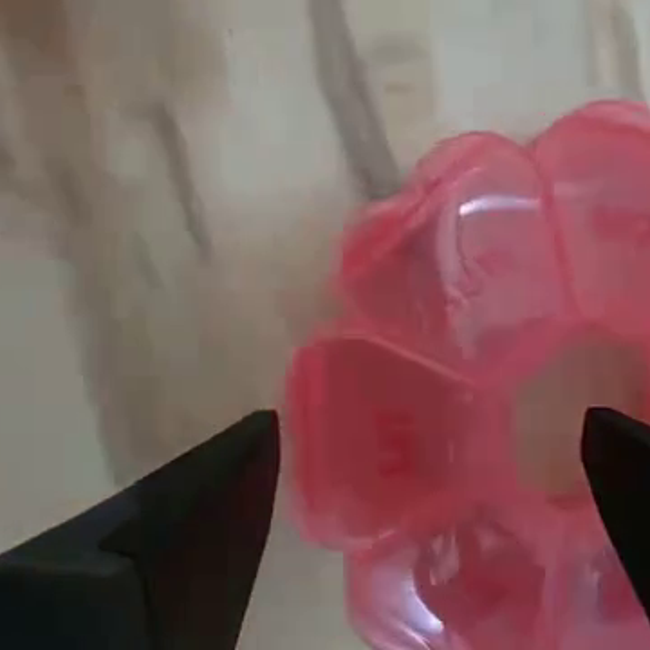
Q1. Which gripper-frame move puts the fingers right at the pink flower-shaped case at (591,378)? Round it.
A1. 4 cm right, 0 cm up, 2 cm forward

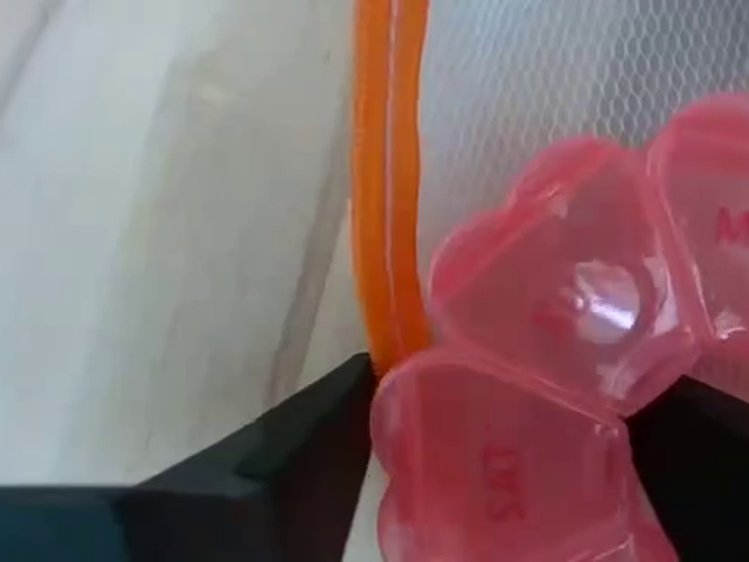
Q2. Which gripper-frame move puts the fingers right at the pink pill organiser at (584,328)? Round it.
A2. 1 cm right, 2 cm up, 2 cm back

